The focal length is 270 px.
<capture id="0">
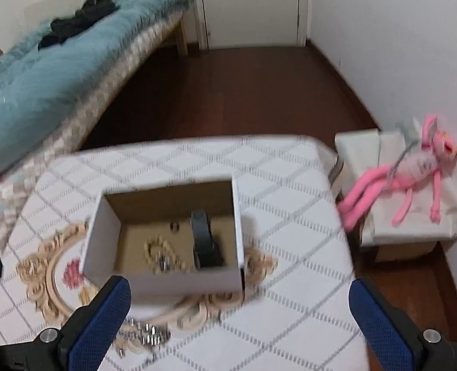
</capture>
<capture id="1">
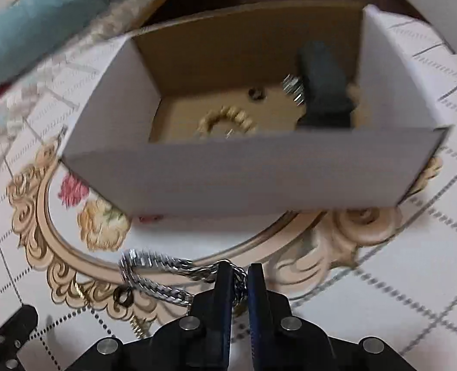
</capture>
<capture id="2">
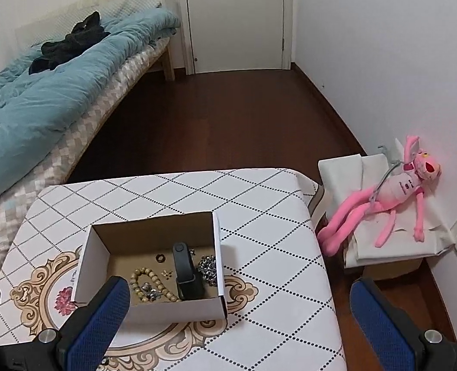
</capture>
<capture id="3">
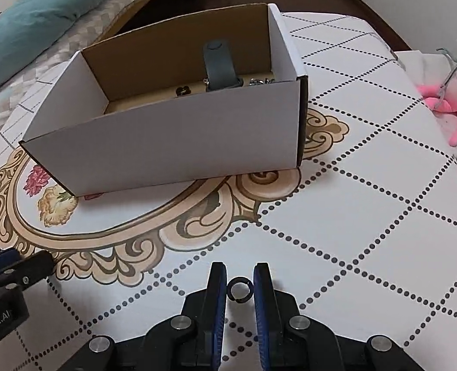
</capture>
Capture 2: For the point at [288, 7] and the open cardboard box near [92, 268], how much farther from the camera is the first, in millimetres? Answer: The gap is 1469 millimeters.
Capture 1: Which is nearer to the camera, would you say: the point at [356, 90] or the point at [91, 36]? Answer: The point at [356, 90] is closer.
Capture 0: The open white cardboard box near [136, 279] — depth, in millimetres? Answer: 244 millimeters, roughly.
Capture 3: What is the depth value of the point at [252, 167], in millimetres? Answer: The camera is 163 millimeters from the point at [252, 167].
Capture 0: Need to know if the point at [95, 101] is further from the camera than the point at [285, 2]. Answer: No
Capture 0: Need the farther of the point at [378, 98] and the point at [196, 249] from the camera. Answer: Probably the point at [378, 98].
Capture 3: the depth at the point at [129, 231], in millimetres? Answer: It's roughly 161 millimeters from the lens.
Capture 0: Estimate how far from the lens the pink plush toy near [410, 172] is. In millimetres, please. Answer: The camera is 634 millimeters from the pink plush toy near [410, 172].
